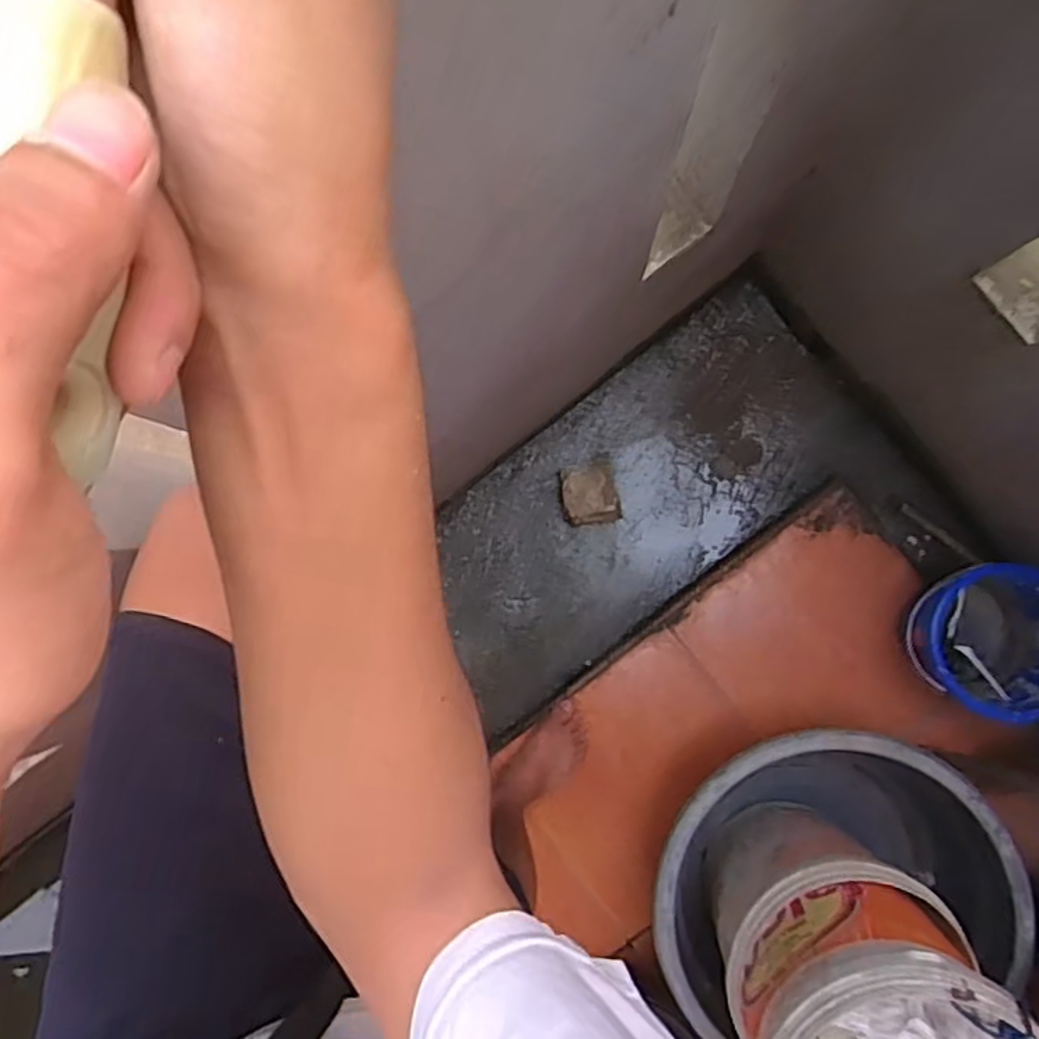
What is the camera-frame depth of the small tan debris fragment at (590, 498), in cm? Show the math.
Edge pixels: (593, 462), (593, 525)
Physical size parallel to the image plane ≈ 11.3 cm
Apparent size = 525 - 462 = 63 px
Focal length ≈ 790 px
Distance from the camera = focal length · physical size / apparent size = 790 · 11.3 / 63 = 141.7 cm
